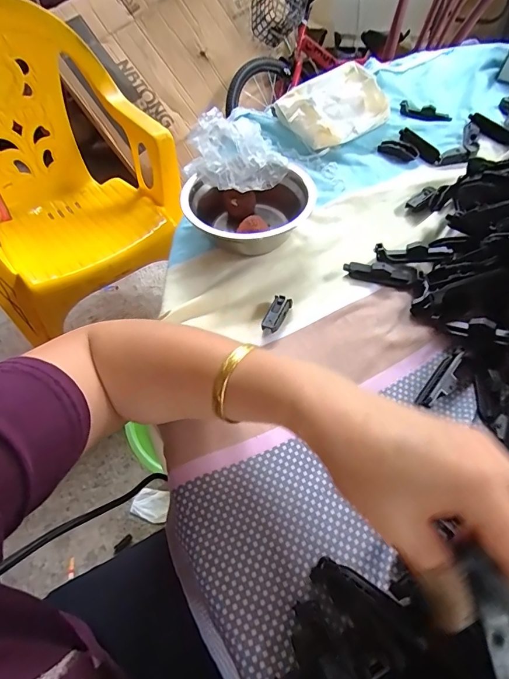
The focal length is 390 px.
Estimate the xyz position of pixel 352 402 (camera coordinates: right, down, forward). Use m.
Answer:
(0.050, 0.032, 0.195)

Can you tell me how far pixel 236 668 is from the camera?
8.96 inches

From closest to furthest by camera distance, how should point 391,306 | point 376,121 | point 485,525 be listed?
point 485,525 < point 391,306 < point 376,121

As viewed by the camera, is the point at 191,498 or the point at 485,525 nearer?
the point at 485,525

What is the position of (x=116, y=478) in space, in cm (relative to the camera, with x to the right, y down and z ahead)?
(-38.2, 38.5, 107.4)

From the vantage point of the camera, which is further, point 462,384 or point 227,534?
point 462,384

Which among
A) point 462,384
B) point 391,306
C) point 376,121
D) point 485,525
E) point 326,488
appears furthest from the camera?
point 376,121

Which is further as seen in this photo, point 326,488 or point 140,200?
point 140,200

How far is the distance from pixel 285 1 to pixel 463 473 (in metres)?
2.21

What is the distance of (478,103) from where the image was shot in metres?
0.60

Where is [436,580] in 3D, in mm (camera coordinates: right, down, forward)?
(84, 111, 179)

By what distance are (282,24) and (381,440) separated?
2178 mm

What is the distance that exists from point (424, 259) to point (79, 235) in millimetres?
1103

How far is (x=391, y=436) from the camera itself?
0.584ft

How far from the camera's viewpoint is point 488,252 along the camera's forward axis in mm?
364

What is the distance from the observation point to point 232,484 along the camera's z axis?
0.918 ft

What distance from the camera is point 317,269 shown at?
0.40 meters

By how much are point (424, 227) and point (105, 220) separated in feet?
3.36

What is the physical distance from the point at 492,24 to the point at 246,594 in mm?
2810

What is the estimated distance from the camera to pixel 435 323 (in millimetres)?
356

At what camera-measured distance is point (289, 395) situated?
0.666 ft

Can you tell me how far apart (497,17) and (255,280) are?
2.56 metres

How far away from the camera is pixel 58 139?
1191mm
